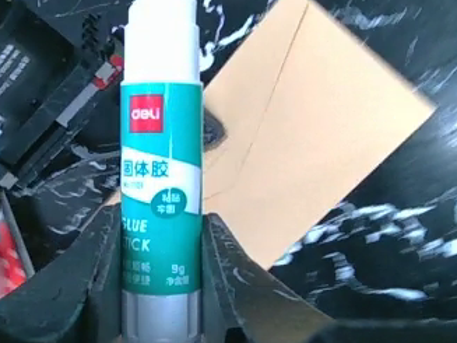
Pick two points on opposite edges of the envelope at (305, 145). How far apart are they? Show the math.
Real size ~ 10.9 cm
Opposite edges: (225, 64), (351, 191)
Size in the image = sqrt((351 - 225)**2 + (191 - 64)**2) = 179 px
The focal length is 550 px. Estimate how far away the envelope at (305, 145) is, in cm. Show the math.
Distance from the camera = focal length * real size / size in the image = 550 * 10.9 / 179 = 33.5 cm
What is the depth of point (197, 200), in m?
0.12
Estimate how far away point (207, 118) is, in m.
0.32
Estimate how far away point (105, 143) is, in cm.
31.9
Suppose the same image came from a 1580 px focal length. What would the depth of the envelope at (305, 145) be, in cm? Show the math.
Distance from the camera = focal length * real size / size in the image = 1580 * 10.9 / 179 = 96.2 cm
